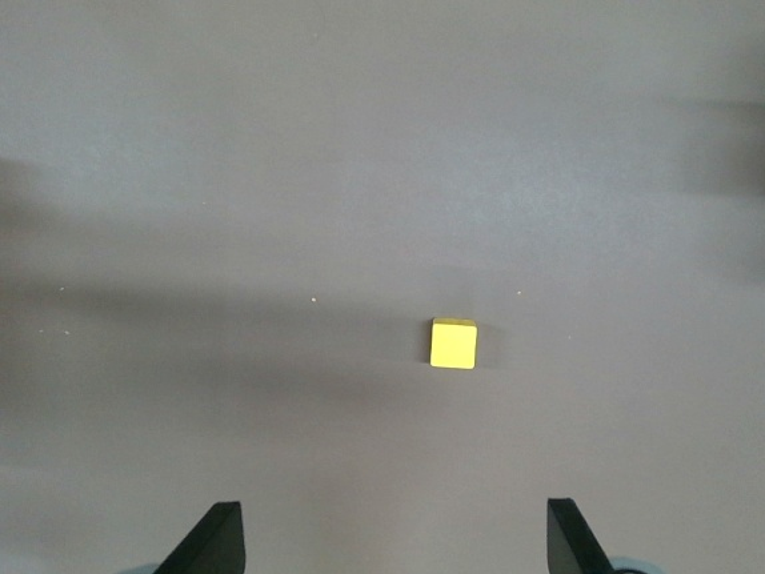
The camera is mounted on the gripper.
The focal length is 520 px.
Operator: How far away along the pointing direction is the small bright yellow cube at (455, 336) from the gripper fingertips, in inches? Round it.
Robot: About 16 inches
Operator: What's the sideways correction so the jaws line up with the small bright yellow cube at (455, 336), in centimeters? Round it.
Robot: Right: 4 centimeters
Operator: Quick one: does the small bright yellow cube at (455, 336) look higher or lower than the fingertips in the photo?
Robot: Higher
